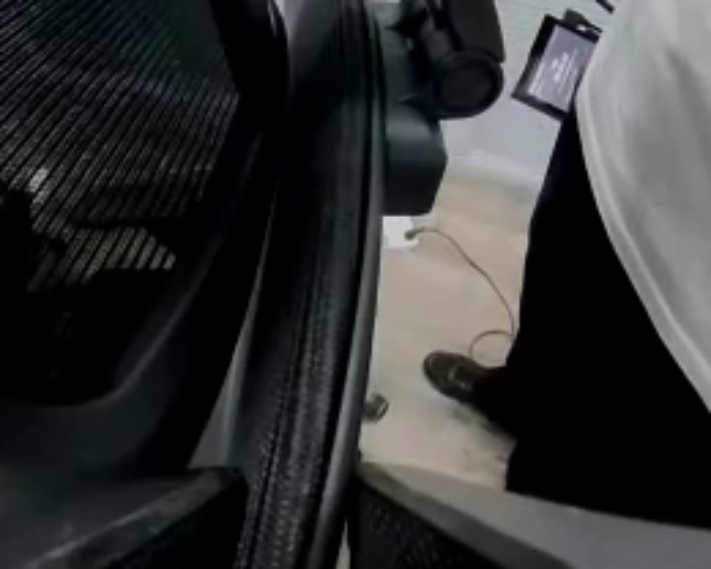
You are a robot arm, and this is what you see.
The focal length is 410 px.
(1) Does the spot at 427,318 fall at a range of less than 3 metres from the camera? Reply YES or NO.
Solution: YES.
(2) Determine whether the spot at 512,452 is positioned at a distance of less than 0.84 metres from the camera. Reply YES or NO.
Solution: NO.
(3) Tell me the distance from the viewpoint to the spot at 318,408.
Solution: It's roughly 0.10 metres from the lens.
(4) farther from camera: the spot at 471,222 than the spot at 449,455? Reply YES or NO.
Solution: YES.
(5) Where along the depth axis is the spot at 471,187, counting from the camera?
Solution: I'd say 1.55 metres.
